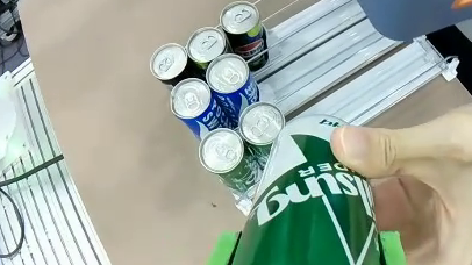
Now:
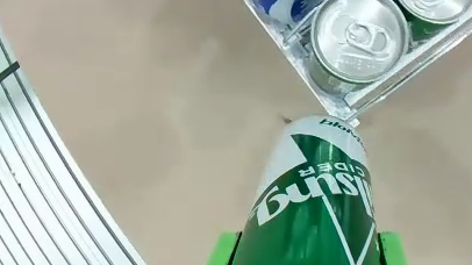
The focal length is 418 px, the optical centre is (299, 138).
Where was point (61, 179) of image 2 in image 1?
[79, 240]
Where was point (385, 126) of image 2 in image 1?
hidden
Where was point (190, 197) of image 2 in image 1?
[154, 247]
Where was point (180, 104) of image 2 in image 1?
[155, 191]
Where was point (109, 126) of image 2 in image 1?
[113, 200]
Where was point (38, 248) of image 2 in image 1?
out of view
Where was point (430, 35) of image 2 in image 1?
[269, 153]
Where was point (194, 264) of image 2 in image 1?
out of view
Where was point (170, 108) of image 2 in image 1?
[149, 193]
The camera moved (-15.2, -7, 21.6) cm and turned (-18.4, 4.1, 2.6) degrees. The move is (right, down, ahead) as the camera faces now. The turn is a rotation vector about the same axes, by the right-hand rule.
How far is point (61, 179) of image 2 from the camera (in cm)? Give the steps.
In image 1: (79, 240)
Lens distortion: too large to triangulate
Depth ≈ 50.0 cm
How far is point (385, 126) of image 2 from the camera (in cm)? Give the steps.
In image 1: hidden, so can't triangulate
Depth ≈ 35.8 cm
